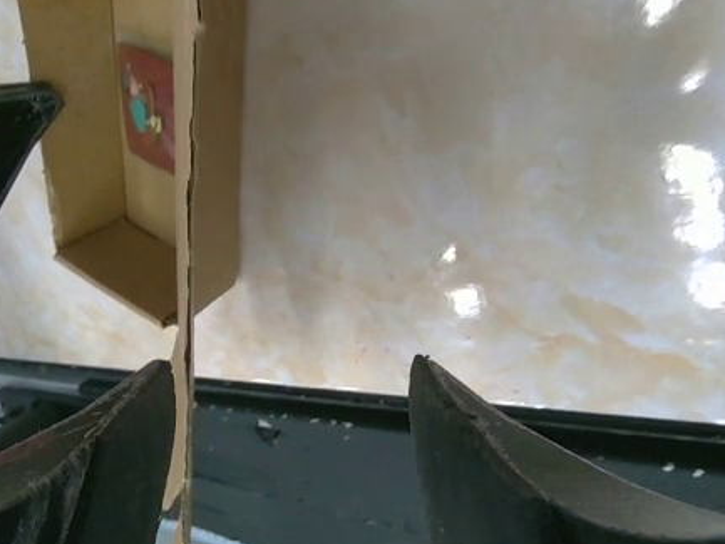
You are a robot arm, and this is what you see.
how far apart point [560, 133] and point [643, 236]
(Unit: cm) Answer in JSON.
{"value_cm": 4.5}
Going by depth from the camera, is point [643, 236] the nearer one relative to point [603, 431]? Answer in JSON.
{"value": true}
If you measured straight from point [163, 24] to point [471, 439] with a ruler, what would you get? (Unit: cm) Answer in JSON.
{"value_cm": 27.5}
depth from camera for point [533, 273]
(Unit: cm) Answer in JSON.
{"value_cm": 25.9}
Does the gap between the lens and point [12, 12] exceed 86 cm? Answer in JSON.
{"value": false}
